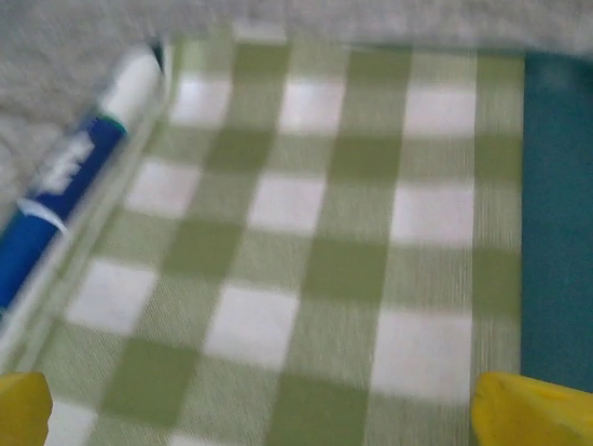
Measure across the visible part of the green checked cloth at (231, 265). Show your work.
Real span ≈ 15.0 cm
Edges: (67, 264), (519, 269)
Span in the image = √((519 − 67)² + (269 − 264)²) = 452 px
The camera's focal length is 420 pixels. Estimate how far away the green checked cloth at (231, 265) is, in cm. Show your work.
Distance from the camera = focal length × real span ÷ span in the image = 420 × 15.0 ÷ 452 = 13.9 cm
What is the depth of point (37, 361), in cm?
13.5
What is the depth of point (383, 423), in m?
0.11
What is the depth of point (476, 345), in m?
0.12
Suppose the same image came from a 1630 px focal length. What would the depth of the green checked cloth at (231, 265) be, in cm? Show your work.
Distance from the camera = focal length × real span ÷ span in the image = 1630 × 15.0 ÷ 452 = 54.1 cm
